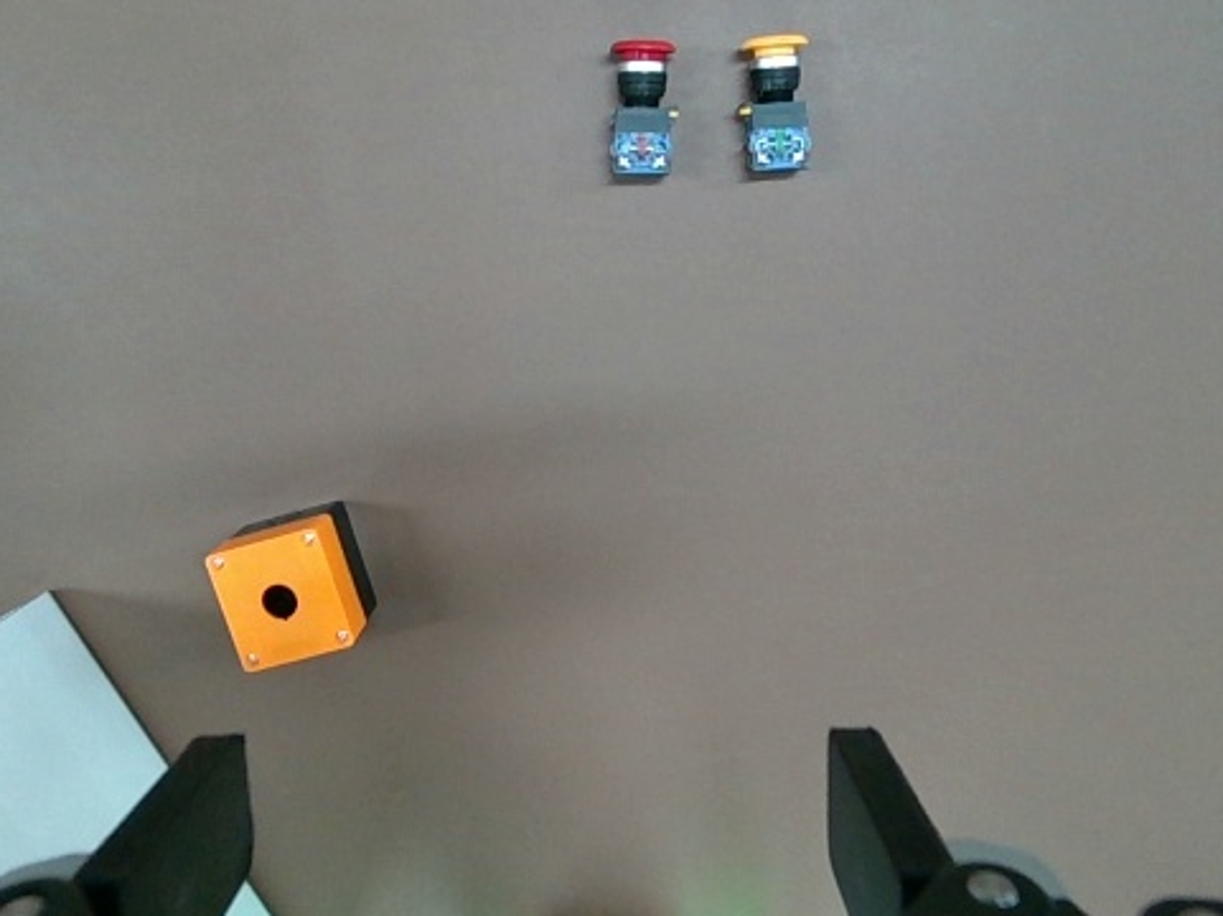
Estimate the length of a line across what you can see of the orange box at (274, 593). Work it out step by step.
Real span ≈ 8.7 cm
Edge pixels: (223, 610), (363, 565)
Span in the image = √((363 − 223)² + (610 − 565)²) = 147 px
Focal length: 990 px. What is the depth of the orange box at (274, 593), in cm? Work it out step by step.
Distance = focal length × real span / span in the image = 990 × 8.7 / 147 = 58.6 cm
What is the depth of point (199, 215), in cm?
61.4
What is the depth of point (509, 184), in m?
0.61
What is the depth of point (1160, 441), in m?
0.63
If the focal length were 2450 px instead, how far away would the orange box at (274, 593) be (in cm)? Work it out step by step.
Distance = focal length × real span / span in the image = 2450 × 8.7 / 147 = 145.0 cm
